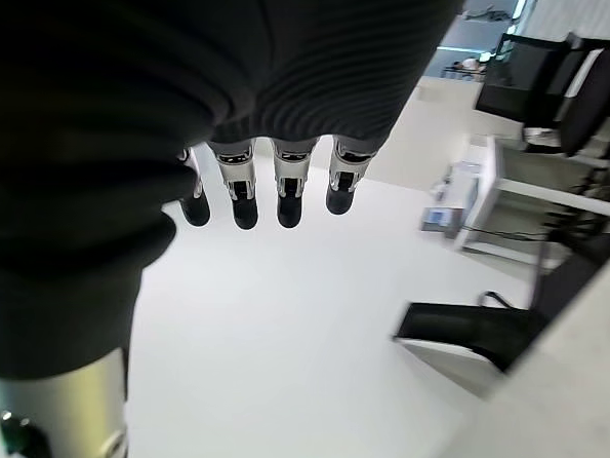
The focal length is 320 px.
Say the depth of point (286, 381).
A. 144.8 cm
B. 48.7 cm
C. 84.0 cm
C. 84.0 cm
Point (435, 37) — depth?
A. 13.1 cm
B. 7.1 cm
B. 7.1 cm
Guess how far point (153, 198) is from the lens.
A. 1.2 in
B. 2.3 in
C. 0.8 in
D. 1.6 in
B. 2.3 in
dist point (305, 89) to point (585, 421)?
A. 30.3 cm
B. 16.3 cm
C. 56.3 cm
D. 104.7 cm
C. 56.3 cm
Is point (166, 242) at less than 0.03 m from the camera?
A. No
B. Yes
A. No
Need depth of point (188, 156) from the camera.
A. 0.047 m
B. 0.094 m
B. 0.094 m
